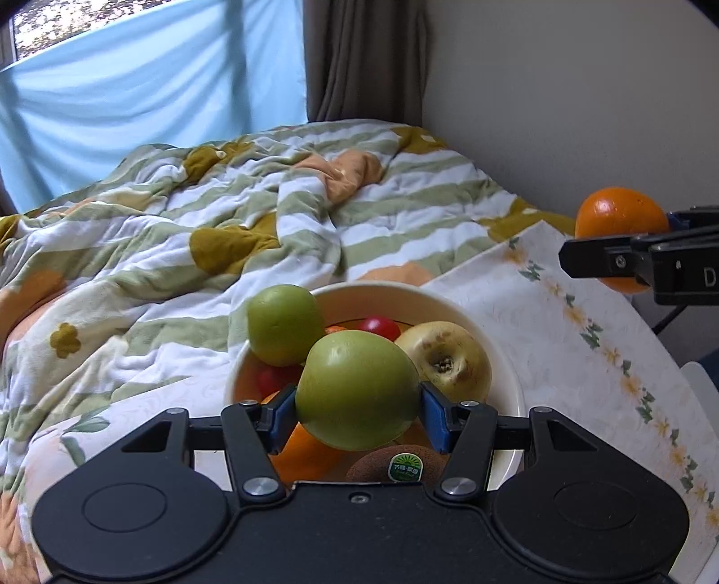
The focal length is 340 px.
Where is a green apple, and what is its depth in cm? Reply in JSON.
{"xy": [354, 386], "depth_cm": 11.4}
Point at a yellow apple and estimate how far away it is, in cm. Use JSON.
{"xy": [444, 359], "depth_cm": 18.9}
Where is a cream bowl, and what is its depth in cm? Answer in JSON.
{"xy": [503, 359], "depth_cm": 22.3}
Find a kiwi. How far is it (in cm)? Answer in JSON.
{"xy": [396, 465], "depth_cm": 16.3}
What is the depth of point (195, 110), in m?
0.98
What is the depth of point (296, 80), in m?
1.10
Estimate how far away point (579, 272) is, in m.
0.12
